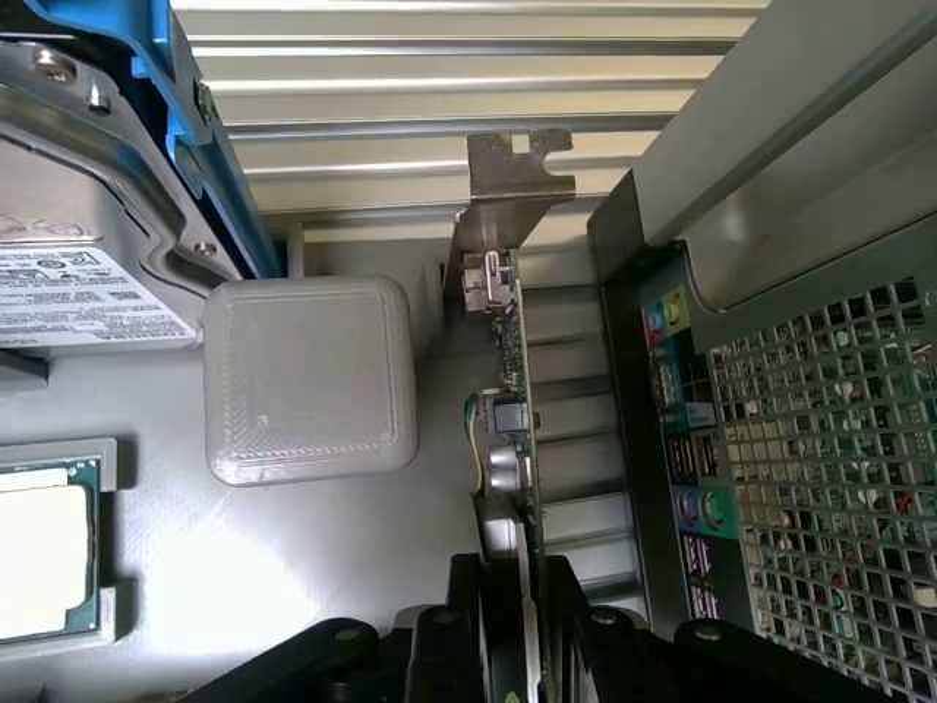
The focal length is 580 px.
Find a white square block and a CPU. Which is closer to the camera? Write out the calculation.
White square block: pixel (309, 381), depth ≈ 7.9 cm
CPU: pixel (37, 544), depth ≈ 17.8 cm
Compare the depths: 7.9 < 17.8
Answer: white square block
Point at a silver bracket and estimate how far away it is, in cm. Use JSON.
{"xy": [505, 192], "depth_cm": 10.5}
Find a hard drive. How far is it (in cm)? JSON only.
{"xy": [73, 220], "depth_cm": 10.5}
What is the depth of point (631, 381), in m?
0.229
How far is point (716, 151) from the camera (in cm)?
15.8
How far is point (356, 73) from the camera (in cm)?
25.3
